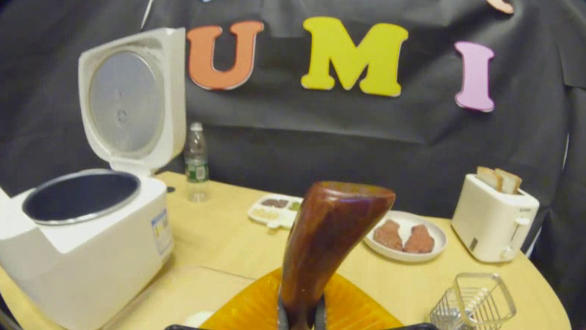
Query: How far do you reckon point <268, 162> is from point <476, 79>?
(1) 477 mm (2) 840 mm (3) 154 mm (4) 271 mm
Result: (2)
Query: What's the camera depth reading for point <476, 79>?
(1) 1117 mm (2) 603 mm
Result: (2)
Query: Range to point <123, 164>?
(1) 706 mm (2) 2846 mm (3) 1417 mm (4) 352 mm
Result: (4)
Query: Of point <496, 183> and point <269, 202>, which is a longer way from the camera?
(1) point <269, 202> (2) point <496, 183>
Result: (1)
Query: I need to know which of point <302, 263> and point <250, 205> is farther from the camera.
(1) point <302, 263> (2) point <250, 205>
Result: (2)
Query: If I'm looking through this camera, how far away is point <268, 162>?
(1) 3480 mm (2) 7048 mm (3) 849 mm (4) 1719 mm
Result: (3)
